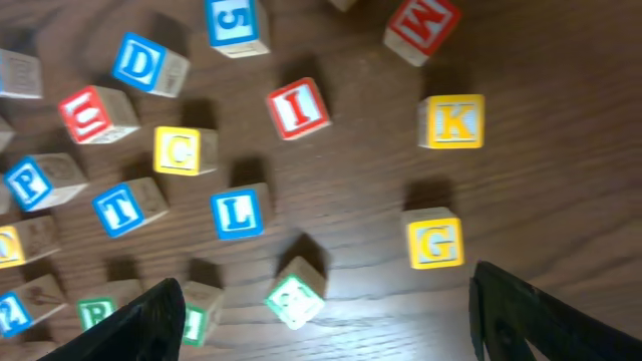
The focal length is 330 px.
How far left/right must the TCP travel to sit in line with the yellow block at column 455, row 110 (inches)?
It comes to 3.1 inches right.
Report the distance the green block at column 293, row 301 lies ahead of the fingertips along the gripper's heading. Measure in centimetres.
8.8 centimetres ahead.
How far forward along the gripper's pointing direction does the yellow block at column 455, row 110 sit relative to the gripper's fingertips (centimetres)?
Looks like 11.4 centimetres.
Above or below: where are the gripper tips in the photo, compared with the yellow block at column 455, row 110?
In the photo, the gripper tips are below the yellow block at column 455, row 110.
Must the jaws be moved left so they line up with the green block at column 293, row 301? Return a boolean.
True
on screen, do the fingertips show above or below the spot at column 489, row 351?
The fingertips appear above the spot at column 489, row 351 in the image.
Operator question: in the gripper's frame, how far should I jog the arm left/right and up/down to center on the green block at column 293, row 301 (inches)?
Move the gripper 0.6 inches left and 3.5 inches down.
